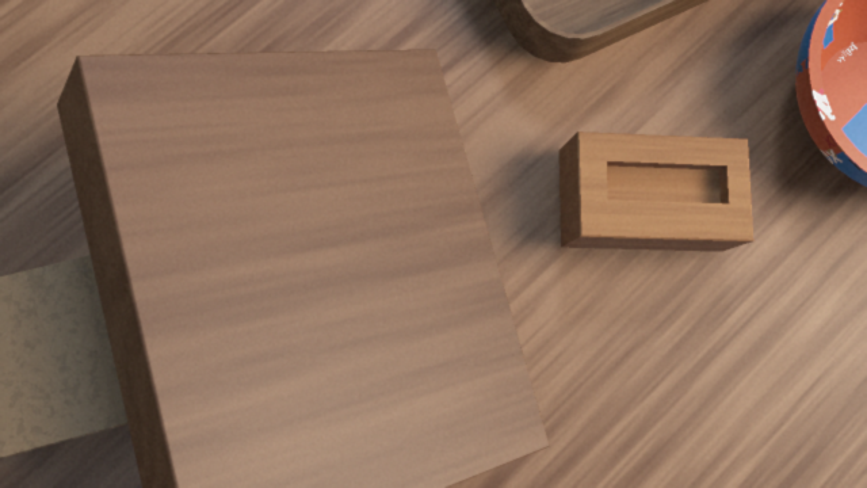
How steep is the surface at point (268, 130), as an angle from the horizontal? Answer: Approx. 26°
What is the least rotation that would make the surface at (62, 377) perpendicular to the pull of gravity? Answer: Approx. 0°
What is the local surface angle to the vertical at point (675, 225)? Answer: Approx. 90°
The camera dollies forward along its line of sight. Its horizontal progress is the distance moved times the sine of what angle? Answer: Approx. 12°
